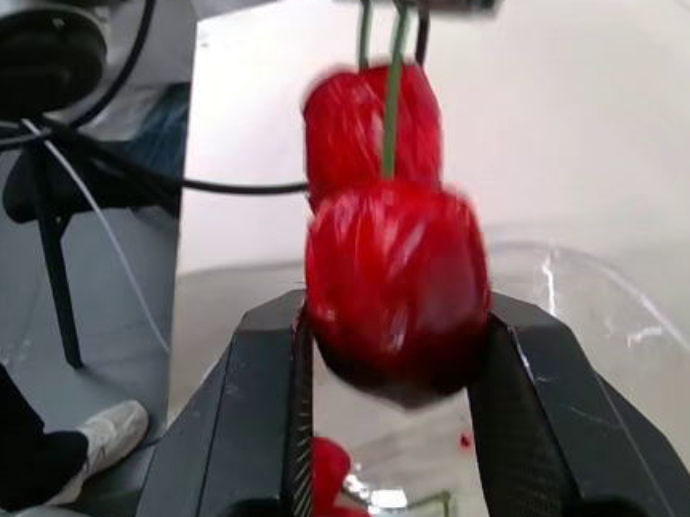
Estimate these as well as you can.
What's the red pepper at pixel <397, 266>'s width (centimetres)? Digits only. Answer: 2.4
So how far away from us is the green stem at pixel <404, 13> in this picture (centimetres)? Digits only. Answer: 9.0
